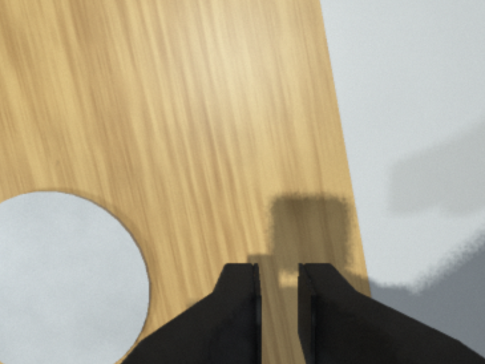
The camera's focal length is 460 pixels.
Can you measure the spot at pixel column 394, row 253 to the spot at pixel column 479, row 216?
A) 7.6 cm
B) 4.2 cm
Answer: B
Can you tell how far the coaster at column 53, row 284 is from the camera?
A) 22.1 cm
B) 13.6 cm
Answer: A
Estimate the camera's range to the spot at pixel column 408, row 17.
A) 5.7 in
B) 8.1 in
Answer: B
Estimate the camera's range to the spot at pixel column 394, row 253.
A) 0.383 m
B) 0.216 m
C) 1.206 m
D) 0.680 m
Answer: B
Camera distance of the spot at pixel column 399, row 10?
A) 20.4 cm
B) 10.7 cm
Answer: A
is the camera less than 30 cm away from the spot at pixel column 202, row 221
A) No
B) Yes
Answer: B
